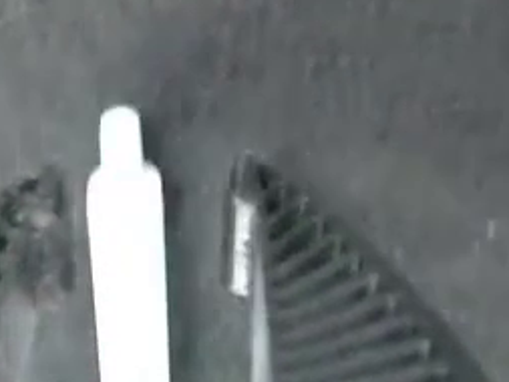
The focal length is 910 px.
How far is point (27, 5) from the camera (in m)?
0.128
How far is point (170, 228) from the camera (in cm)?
14.0
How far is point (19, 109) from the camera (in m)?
0.135
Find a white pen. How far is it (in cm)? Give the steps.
Position in the image: (131, 306)
Edge pixels: (97, 338), (168, 335)
Span in pixels = √((168 − 97)² + (338 − 335)²) = 71 px
Real span ≈ 1.0 cm
Distance = focal length × real span / span in pixels = 910 × 1.0 / 71 = 12.8 cm
